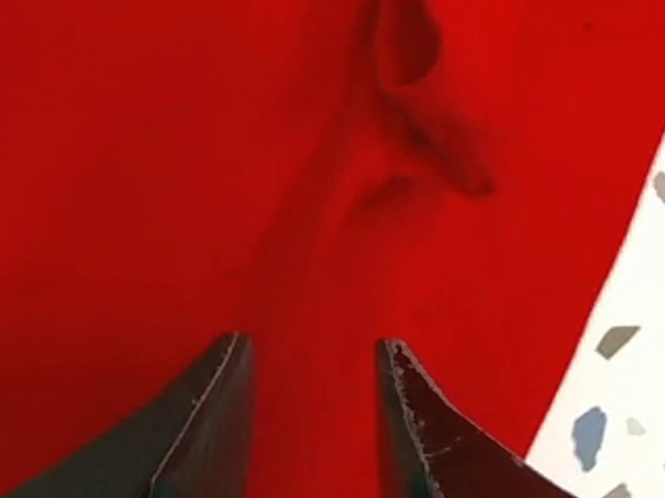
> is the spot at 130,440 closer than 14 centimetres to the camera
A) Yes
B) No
A)
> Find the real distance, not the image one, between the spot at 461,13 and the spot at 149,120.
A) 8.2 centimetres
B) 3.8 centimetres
A)
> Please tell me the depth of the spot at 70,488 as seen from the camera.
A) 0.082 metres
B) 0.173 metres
A)
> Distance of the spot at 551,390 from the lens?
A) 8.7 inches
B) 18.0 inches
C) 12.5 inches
A)
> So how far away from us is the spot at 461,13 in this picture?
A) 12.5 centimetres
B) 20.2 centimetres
B)
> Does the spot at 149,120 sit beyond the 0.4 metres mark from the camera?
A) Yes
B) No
B)
